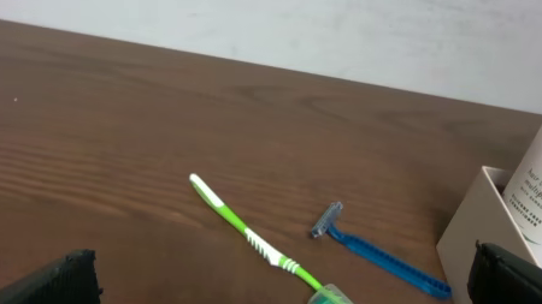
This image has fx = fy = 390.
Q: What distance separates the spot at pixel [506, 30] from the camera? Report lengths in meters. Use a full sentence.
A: Seen from the camera, the spot at pixel [506, 30] lies at a depth of 0.557 metres.
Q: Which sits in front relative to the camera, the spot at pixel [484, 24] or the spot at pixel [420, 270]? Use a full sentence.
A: In this photo, of the spot at pixel [484, 24] and the spot at pixel [420, 270], the one closer to the camera is the spot at pixel [420, 270].
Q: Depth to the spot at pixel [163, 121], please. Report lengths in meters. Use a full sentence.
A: Relative to the camera, the spot at pixel [163, 121] sits at a depth of 0.443 metres.
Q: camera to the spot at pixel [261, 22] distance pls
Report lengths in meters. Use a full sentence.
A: Relative to the camera, the spot at pixel [261, 22] sits at a depth of 0.575 metres.
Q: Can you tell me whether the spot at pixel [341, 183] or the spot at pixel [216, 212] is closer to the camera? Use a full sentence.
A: Between the spot at pixel [341, 183] and the spot at pixel [216, 212], the one closer to the camera is the spot at pixel [216, 212].
